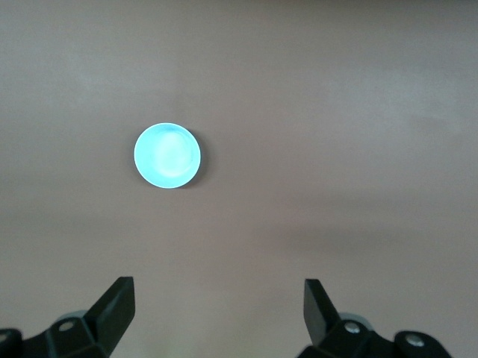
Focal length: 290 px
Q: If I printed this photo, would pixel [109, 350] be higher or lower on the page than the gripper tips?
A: Lower
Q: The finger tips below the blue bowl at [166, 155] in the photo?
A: Yes
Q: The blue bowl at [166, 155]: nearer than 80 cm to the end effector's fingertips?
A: Yes
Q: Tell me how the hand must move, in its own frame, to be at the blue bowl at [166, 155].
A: Left 13.0 cm; up 6.1 cm; forward 41.1 cm
